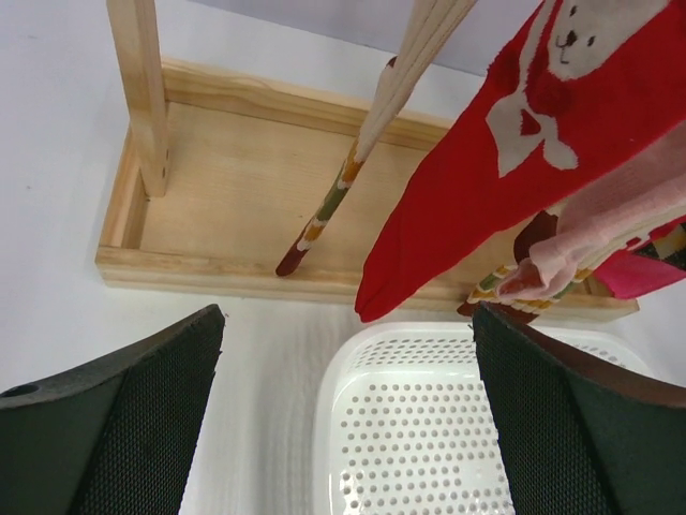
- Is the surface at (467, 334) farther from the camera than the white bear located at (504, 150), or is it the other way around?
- the surface at (467, 334)
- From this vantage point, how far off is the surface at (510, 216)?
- 17.4 centimeters
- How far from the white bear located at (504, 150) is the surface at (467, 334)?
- 22.4 centimeters
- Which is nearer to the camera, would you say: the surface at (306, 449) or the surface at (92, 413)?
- the surface at (92, 413)
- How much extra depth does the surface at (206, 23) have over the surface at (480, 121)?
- 34.2 centimeters
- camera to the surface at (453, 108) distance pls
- 61.7 centimeters
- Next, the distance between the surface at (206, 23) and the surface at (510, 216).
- 52.5 centimeters
